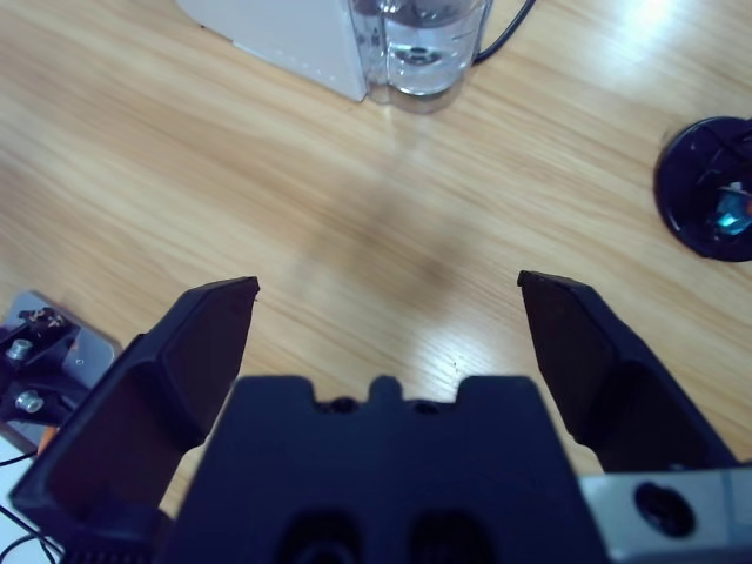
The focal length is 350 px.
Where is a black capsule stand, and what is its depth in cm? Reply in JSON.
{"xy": [711, 189], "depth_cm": 24.3}
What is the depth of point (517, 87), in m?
0.274
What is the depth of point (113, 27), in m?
0.303
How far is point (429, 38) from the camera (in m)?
0.199
